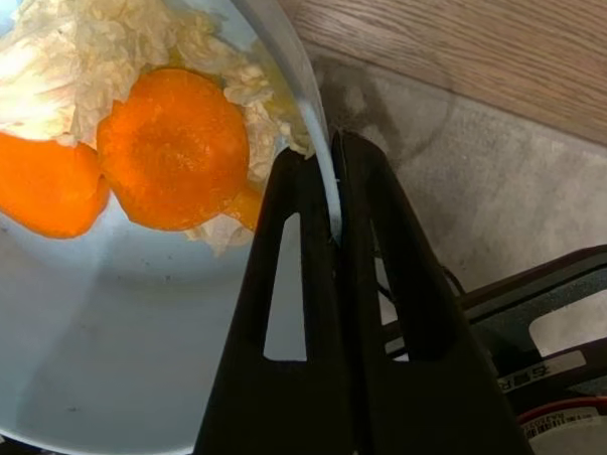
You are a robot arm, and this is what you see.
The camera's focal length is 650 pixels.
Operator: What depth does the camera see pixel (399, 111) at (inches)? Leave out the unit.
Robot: 29
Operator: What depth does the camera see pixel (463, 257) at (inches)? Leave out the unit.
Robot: 34
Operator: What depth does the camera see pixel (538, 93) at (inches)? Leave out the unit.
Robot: 29
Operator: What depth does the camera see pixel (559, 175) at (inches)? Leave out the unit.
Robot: 32
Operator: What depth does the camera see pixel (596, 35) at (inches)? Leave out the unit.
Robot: 28
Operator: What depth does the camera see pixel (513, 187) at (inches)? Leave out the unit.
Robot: 32
